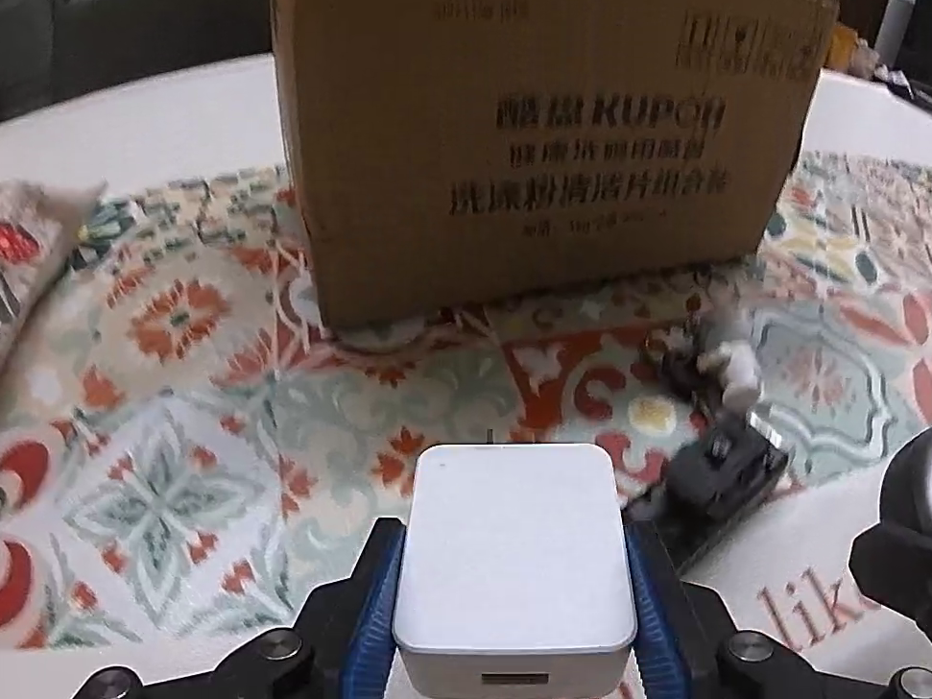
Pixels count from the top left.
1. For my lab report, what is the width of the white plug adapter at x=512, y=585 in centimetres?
The width across the white plug adapter at x=512, y=585 works out to 4.2 centimetres.
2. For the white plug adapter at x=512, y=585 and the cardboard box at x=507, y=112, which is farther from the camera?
Of the white plug adapter at x=512, y=585 and the cardboard box at x=507, y=112, the one with the larger depth is the cardboard box.
